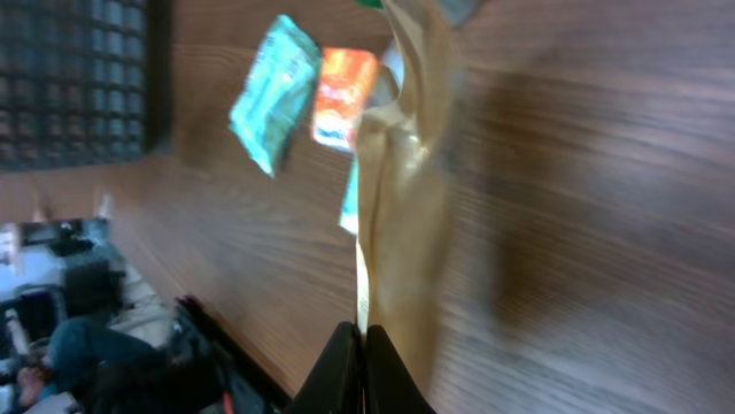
Tell me the distance between the camera and the surface at (102, 78). (Unit: cm) No need to be exact. Just the number. -> 47
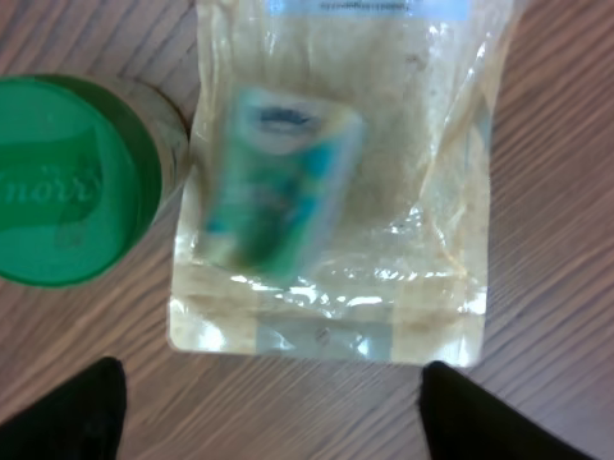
Tell me the distance between the camera and the surface at (44, 125). (Unit: cm) No need to be exact. Just the number. -> 11
